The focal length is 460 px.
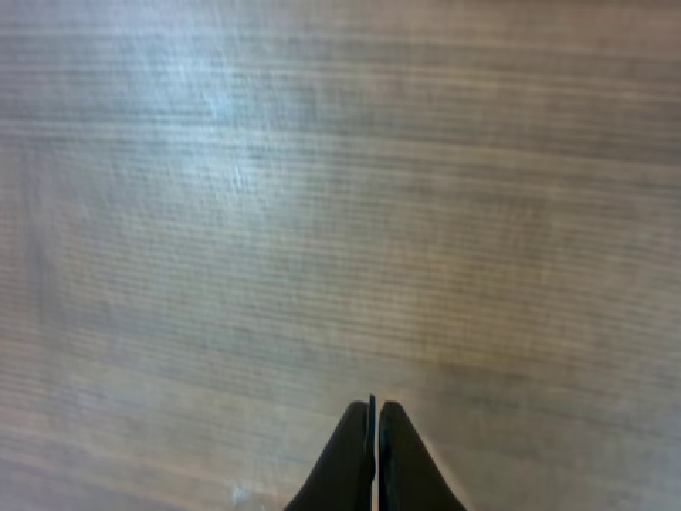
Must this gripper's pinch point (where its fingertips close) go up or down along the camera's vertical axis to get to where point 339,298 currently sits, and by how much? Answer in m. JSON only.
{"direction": "up", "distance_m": 0.024}

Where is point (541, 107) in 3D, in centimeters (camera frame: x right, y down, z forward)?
(4.2, -3.1, 9.3)

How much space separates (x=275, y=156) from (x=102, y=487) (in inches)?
4.58

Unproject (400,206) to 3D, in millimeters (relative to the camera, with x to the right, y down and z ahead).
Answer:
(14, -11, 105)

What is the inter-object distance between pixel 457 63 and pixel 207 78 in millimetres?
59

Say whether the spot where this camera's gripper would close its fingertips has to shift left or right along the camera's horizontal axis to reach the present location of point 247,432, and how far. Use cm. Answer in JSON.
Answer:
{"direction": "left", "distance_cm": 3.2}

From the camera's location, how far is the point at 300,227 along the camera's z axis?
0.113m

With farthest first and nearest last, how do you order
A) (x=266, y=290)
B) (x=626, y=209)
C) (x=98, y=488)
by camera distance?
(x=98, y=488) > (x=266, y=290) > (x=626, y=209)

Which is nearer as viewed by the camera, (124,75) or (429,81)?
(429,81)

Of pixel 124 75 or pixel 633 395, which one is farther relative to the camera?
pixel 124 75

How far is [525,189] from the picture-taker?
9.7cm

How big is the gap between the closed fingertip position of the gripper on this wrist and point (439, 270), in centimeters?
3.6

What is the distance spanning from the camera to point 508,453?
109 millimetres

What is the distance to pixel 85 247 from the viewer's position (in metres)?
0.131

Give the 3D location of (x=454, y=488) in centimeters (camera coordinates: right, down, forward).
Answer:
(2.9, 5.9, 11.4)

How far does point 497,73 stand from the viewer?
94mm

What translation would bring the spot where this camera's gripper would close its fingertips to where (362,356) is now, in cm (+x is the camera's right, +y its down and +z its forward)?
(-0.2, -0.9, 2.0)

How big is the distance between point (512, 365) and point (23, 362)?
0.142 metres

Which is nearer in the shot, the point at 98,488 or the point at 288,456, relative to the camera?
the point at 288,456

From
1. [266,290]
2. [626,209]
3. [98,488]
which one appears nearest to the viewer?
[626,209]

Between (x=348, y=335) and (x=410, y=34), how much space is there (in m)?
0.071

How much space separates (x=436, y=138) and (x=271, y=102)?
3.9 cm

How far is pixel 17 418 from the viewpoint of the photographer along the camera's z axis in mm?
150

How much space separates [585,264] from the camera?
0.096m

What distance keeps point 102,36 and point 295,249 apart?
7.2 centimetres

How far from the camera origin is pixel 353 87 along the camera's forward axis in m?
0.103

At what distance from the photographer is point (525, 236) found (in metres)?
0.099
